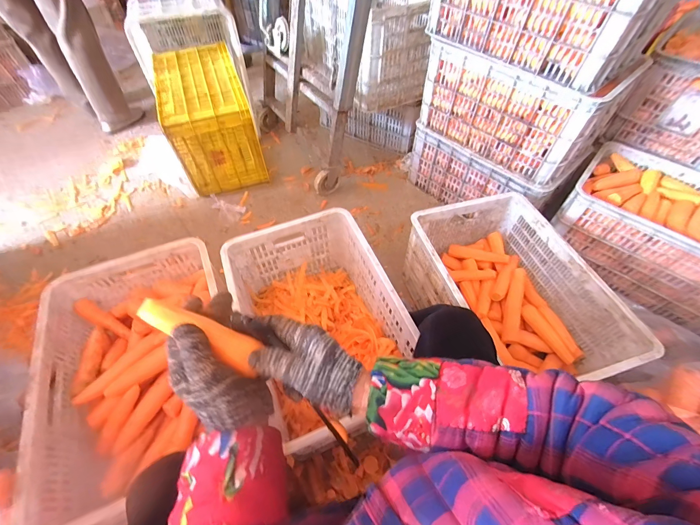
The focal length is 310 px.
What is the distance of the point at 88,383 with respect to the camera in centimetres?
68.0

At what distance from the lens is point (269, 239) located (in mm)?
867

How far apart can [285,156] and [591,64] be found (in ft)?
3.788

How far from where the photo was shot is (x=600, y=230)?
0.931 m

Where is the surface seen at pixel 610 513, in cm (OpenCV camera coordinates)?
(12.4, 12.0, 15.0)

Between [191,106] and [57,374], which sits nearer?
[57,374]

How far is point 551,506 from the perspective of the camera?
0.169m

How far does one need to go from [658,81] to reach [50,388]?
1699 mm

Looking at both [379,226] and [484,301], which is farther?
[379,226]

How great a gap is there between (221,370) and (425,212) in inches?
28.78

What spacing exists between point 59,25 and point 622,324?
2185 millimetres

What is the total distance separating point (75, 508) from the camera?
561mm

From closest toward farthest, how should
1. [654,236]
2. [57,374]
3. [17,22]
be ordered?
[57,374]
[654,236]
[17,22]

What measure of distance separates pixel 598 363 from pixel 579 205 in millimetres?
439

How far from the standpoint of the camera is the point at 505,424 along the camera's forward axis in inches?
10.78

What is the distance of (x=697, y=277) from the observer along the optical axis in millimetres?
817

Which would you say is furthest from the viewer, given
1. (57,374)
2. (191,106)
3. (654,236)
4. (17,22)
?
(17,22)

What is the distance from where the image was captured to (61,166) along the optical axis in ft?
4.700

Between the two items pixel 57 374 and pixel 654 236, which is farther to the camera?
pixel 654 236

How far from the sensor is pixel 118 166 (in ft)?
4.687

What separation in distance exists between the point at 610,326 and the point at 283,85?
4.841 ft

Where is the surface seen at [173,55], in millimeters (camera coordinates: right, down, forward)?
(-703, -822, 1248)

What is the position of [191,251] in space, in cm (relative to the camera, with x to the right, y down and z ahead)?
(-41.8, -2.9, 82.4)
